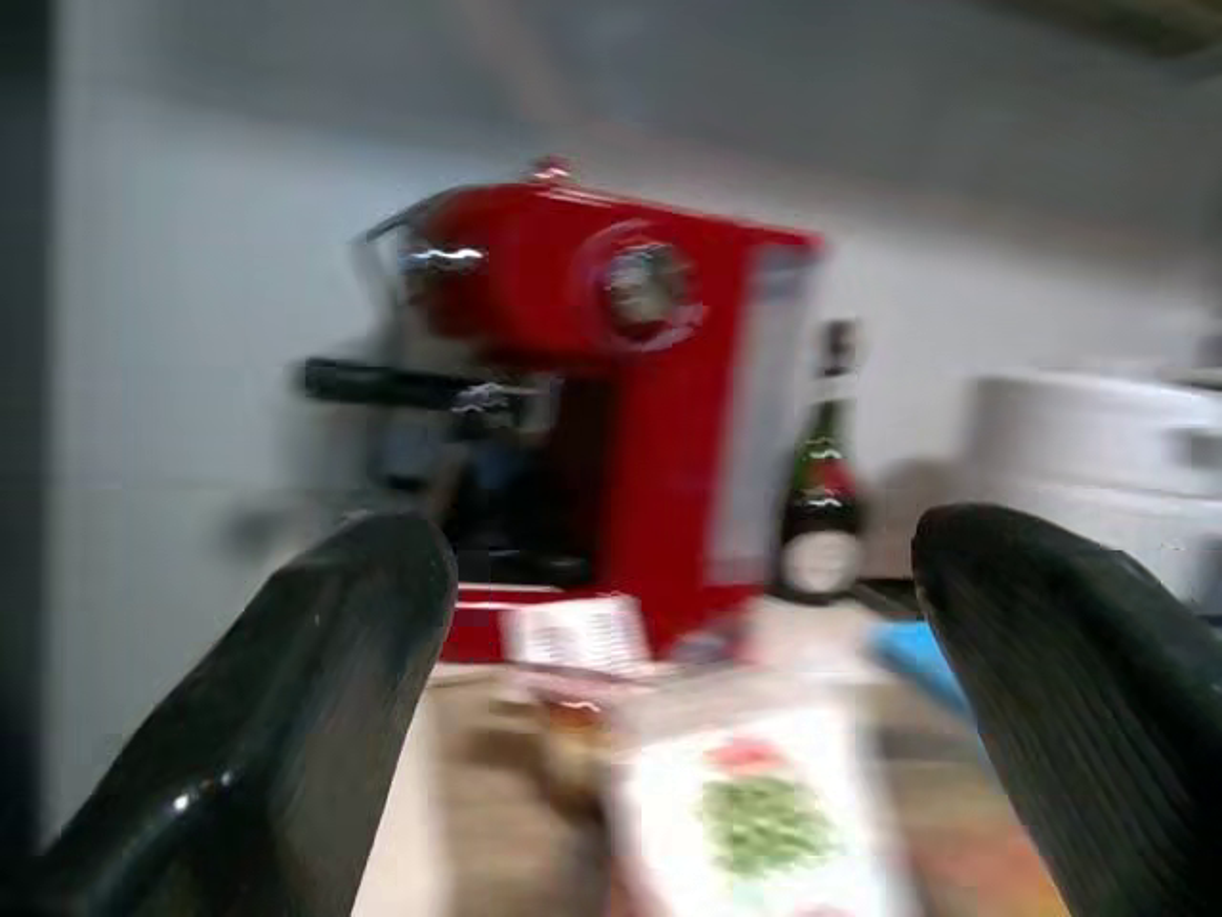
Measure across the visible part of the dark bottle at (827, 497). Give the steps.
Physical size: about 23.3 cm
Opposite edges: (812, 602), (853, 324)
Apparent size = sqrt((853 - 812)^2 + (602 - 324)^2) = 281 px
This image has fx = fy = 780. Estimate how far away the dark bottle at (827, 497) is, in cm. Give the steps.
Distance = focal length * physical size / apparent size = 780 * 23.3 / 281 = 64.7 cm
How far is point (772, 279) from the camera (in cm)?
46.0
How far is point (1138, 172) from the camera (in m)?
0.869
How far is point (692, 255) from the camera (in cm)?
42.4
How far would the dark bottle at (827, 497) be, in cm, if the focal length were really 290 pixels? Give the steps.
Distance = focal length * physical size / apparent size = 290 * 23.3 / 281 = 24.0 cm
